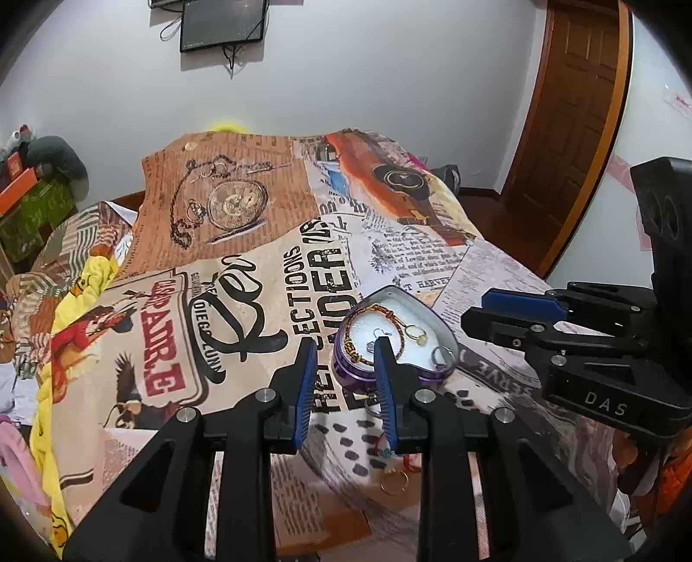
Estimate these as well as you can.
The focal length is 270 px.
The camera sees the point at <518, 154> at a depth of 162 cm.
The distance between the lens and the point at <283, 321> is 24 cm.
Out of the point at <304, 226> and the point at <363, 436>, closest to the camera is the point at <363, 436>.
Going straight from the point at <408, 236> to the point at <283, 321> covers 21 cm.
